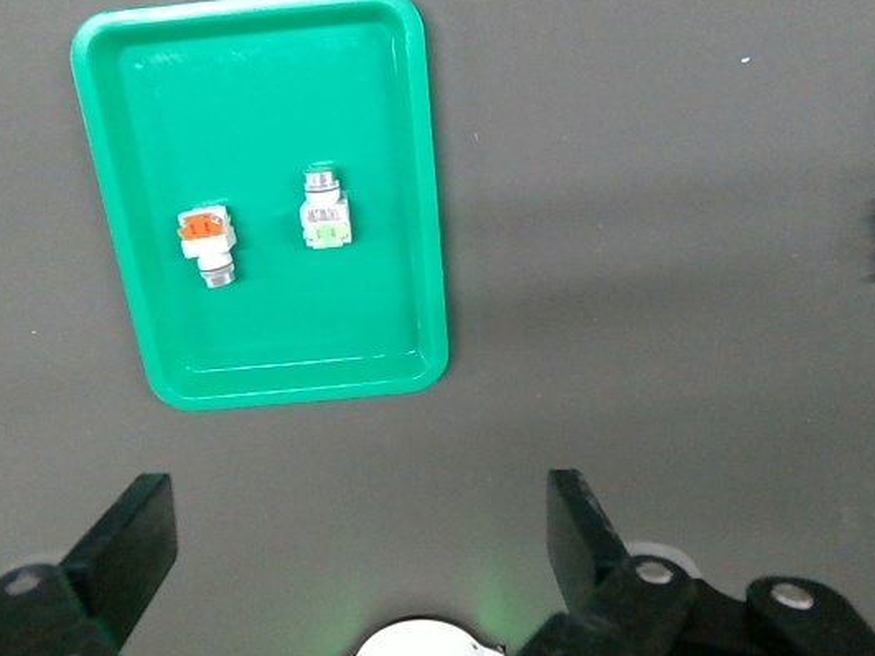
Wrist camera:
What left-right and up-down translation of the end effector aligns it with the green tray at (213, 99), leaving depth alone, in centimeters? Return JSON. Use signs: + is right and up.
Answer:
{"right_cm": -14.2, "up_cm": 16.9}
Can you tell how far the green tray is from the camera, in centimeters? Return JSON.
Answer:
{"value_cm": 50.8}
